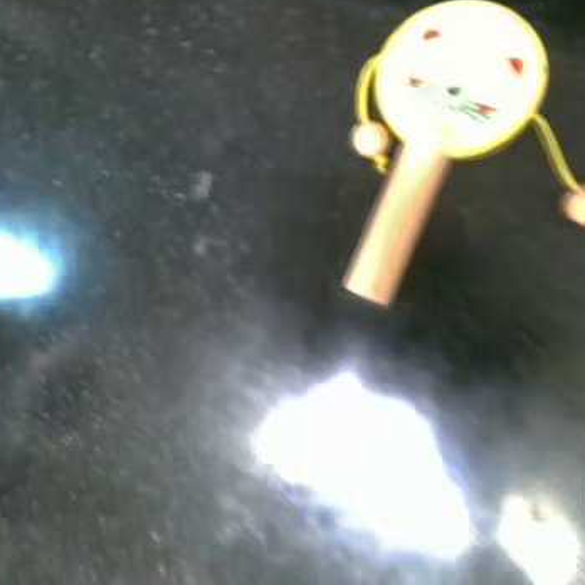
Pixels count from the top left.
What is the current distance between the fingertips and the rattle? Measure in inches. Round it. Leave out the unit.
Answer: 5
